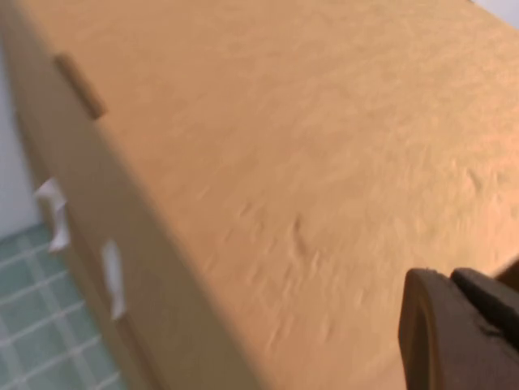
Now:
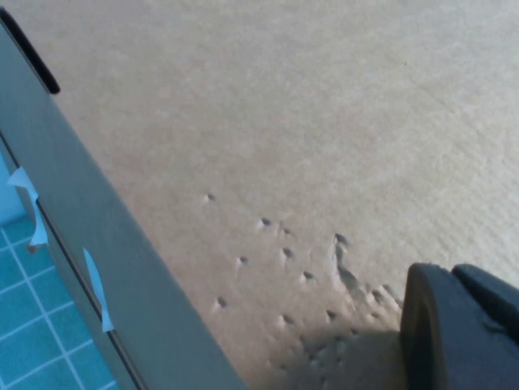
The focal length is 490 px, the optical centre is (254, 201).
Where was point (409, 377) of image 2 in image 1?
on the gripper
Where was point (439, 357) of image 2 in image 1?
on the gripper
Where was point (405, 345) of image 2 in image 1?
on the gripper
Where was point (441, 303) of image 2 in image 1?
on the gripper
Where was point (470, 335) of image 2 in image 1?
on the gripper
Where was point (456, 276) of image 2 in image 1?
on the gripper
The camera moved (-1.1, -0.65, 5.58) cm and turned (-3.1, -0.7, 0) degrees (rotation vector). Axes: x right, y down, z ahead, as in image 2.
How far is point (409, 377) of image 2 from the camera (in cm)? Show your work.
In image 1: it moves with the camera, so can't triangulate
Depth by eye ≈ 11.1 cm
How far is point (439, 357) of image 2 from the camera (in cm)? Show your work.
In image 1: it moves with the camera, so can't triangulate
Depth by eye ≈ 8.0 cm
